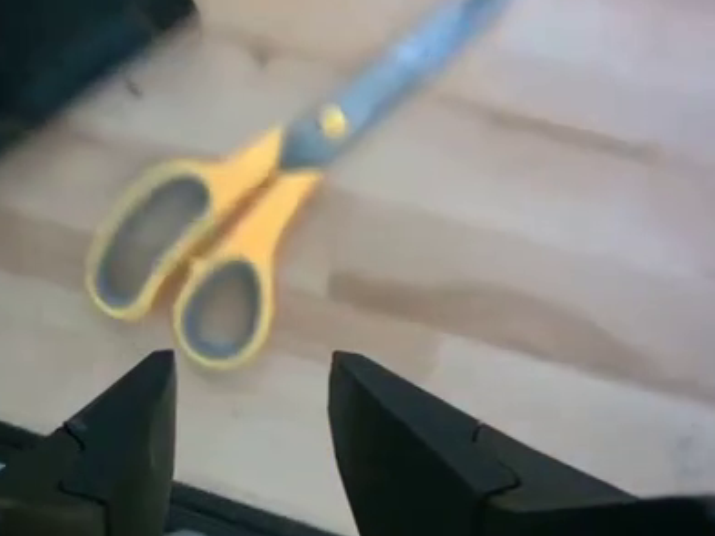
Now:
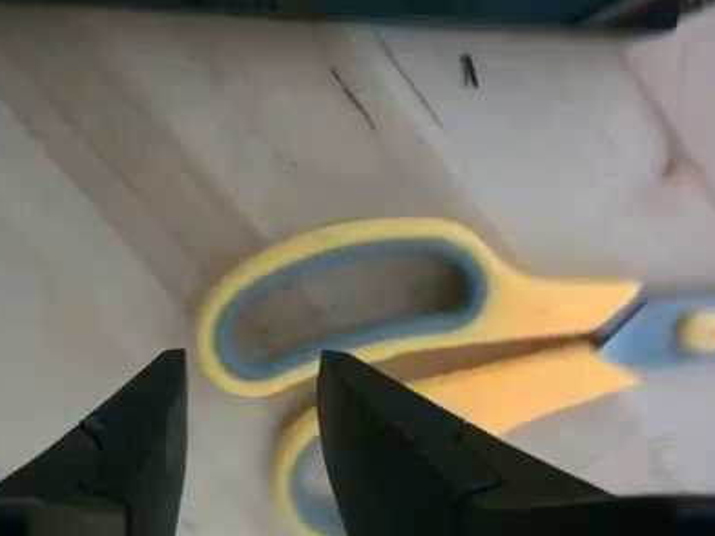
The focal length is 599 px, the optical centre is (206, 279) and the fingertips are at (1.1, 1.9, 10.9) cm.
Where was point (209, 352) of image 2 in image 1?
[104, 304]
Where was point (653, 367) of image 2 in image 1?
[324, 160]
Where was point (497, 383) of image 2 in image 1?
[248, 226]
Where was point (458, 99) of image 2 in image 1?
[138, 105]
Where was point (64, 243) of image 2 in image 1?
[18, 300]
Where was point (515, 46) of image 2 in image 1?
[148, 62]
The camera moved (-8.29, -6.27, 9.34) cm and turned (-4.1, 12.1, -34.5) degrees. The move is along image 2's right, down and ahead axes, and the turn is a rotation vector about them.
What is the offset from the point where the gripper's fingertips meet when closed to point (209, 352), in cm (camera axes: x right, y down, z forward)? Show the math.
Match in image 1: (104, 304)
Lens distortion: small
Corrected for the turn = (104, 304) rotated by (4.1, -12.1, 34.5) degrees = (-9, 159)
Shift in x = -9 - 209 = -218 px
Pixels from centre = -9 - 206 = -215 px
Depth = (focal length * move right - pixels from centre * move ahead) / shift = (599 * (-8.29) - (-215) * 9.34) / (-218) = (-4965.71 - (-2008.1)) / (-218) = -2957.61 / (-218) = 13.6 cm
Right of the camera = (x - centre x) * depth / focal length = (209 - 206) * 13.6 / 599 = 0.1 cm
Down from the camera = (y - centre y) * depth / focal length = (352 - 279) * 13.6 / 599 = 1.7 cm
Offset = (right, down, depth) - fingertips = (0.1, 1.7, 13.6) - (1.1, 1.9, 10.9) = (-1.0, -0.2, 2.7) cm
Is that point where the fingertips would close? no
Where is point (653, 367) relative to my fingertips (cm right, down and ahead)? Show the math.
Match in image 1: (324, 160)
Lens distortion: small
Corrected for the turn = (324, 160) rotated by (4.1, -12.1, 34.5) degrees = (262, 172)
Shift in x = 262 - 653 = -391 px
Pixels from centre = 262 - 206 = 56 px
Depth = (focal length * move right - pixels from centre * move ahead) / shift = (599 * (-8.29) - 56 * 9.34) / (-391) = (-4965.71 - 523.04) / (-391) = -5488.75 / (-391) = 14.0 cm
Right of the camera: about 10.6 cm
Down from the camera: about 2.1 cm
Offset = (right, down, depth) - fingertips = (10.6, 2.1, 14.0) - (1.1, 1.9, 10.9) = (9.5, 0.2, 3.1) cm
Is that point where the fingertips would close? no
